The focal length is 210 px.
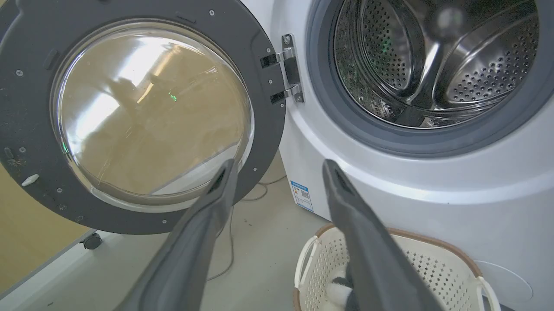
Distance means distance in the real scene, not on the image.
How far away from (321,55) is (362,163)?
0.777 feet

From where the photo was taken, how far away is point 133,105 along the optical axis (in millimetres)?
316

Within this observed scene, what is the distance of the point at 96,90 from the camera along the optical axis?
0.29 meters

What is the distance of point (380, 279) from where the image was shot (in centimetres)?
6.1

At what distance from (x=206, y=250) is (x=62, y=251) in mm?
1112

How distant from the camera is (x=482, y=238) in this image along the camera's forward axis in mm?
338

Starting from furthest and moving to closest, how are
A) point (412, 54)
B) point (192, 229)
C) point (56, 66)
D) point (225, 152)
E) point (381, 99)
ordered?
point (381, 99)
point (412, 54)
point (225, 152)
point (56, 66)
point (192, 229)

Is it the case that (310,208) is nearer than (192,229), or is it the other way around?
(192,229)

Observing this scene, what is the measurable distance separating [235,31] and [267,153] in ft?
0.79

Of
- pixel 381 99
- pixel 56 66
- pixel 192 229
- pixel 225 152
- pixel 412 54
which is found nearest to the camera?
pixel 192 229

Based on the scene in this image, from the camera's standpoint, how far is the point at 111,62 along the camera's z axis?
0.947 ft

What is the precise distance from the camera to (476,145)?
0.29 meters

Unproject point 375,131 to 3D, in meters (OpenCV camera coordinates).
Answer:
(0.194, -0.046, 0.414)

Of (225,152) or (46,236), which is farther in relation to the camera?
(46,236)

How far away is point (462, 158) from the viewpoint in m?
0.32

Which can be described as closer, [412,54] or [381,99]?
[412,54]

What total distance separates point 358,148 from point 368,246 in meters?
0.40

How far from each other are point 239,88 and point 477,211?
1.437 feet

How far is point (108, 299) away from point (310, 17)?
93.9 cm

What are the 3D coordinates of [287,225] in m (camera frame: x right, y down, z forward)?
(0.038, 0.239, 0.712)

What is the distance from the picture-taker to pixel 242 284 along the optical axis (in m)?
0.58

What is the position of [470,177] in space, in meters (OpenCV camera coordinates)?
(0.301, 0.037, 0.320)

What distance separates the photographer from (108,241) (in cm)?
85.4
